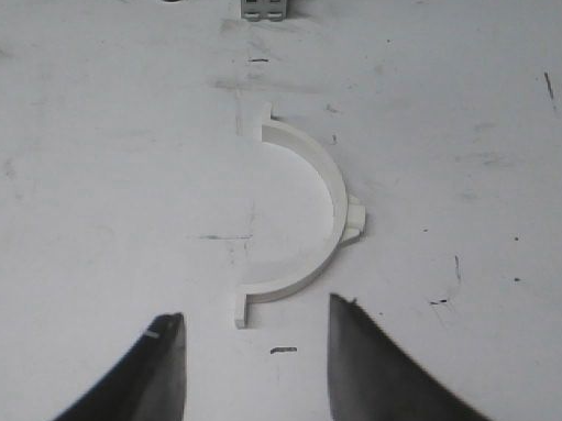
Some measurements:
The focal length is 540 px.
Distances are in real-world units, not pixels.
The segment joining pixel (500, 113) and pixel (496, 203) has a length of 7.2 centimetres.
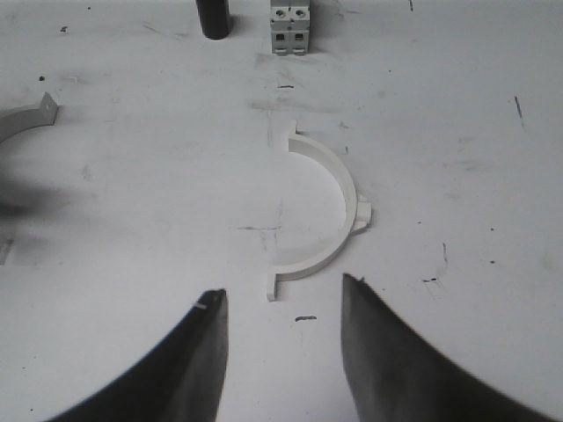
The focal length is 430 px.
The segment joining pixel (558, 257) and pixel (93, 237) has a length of 36.2 centimetres.
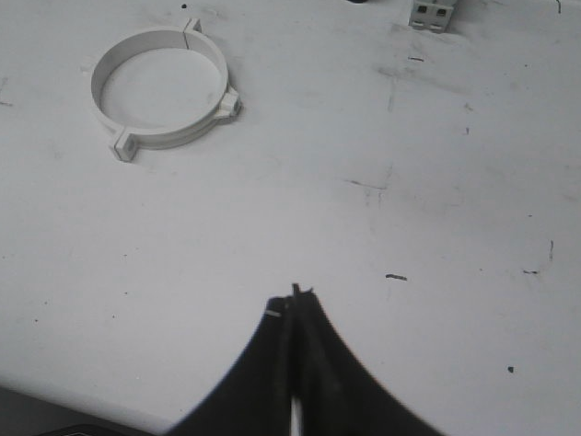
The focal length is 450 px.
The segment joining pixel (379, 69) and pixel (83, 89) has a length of 27.3 centimetres.
